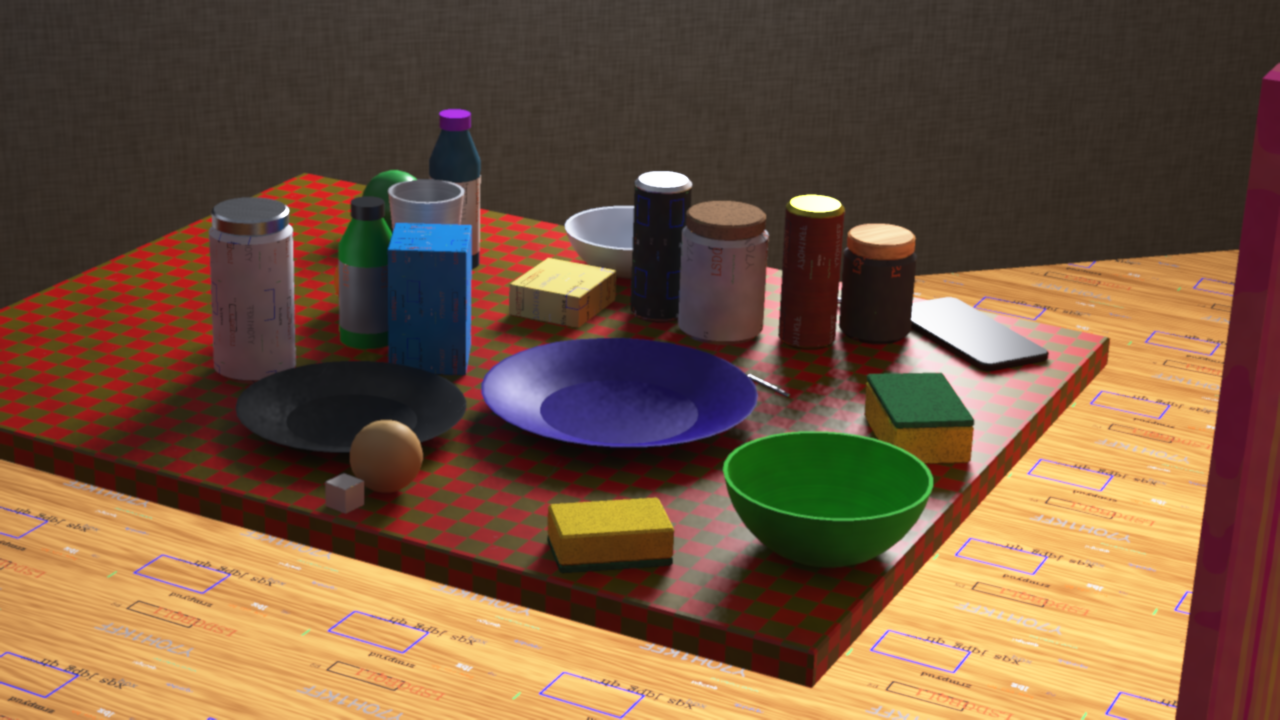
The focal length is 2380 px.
- Compute the depth of the bowl at x=826, y=491 in camera coordinates.
- The bowl at x=826, y=491 sits about 1.86 meters away.
- Estimate the distance from the camera to the box at x=562, y=292.
- It's about 2.21 meters away.
- Tell me the distance between the box at x=562, y=292 and the bowl at x=826, y=491.
- approx 0.45 meters
- Determine the distance from the phone at x=974, y=335 to the surface at x=332, y=401.
- ~0.60 meters
- Depth estimate for the phone at x=974, y=335, please.
- Roughly 2.21 meters.
- Give me the depth of the jar at x=878, y=284.
- 2.17 meters.
- Which of these is closer to the viewer: the surface at x=332, y=236 or the surface at x=345, y=496?
- Pretty sure it's the surface at x=345, y=496.
